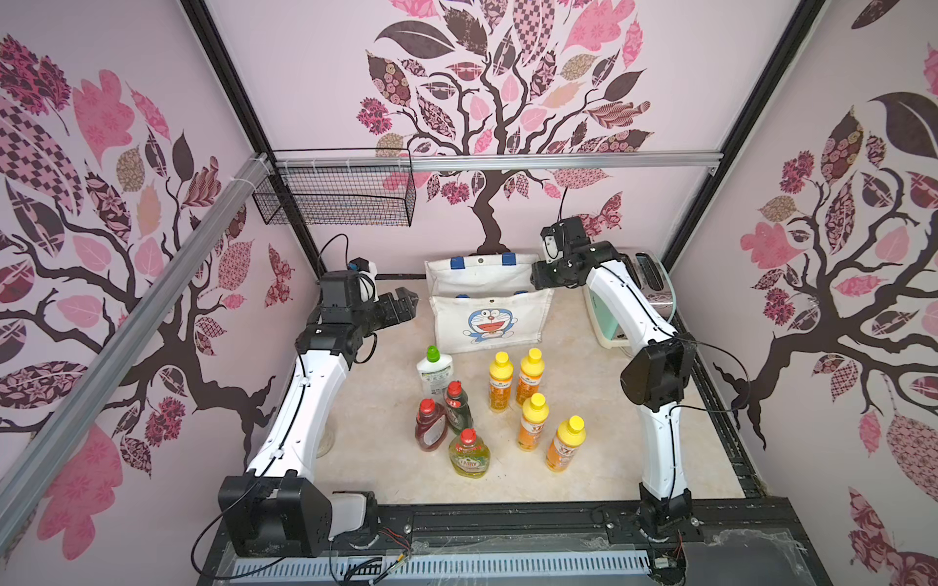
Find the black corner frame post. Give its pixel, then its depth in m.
(197, 12), 0.684 m
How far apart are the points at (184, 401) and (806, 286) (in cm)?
126.6
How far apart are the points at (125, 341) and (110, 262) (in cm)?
12.3
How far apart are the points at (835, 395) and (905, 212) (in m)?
0.338
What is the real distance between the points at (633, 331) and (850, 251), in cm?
44.4
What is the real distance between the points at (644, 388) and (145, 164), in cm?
91.9
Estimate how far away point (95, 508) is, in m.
0.523
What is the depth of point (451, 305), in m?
0.877
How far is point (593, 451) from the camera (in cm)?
85.9
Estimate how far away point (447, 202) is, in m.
1.071
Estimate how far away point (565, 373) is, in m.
1.002
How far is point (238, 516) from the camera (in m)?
0.391
